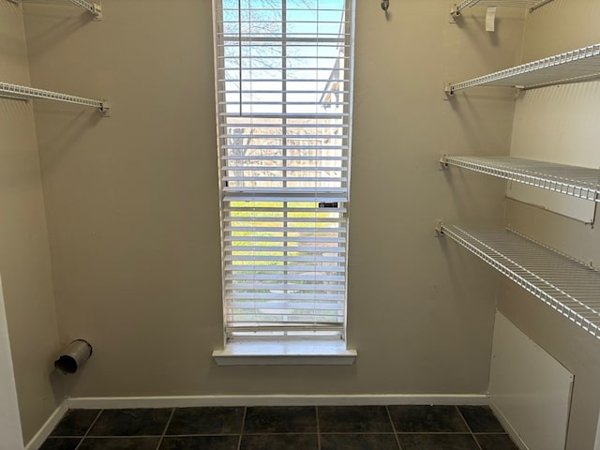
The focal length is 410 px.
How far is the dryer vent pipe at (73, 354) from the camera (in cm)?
196.6
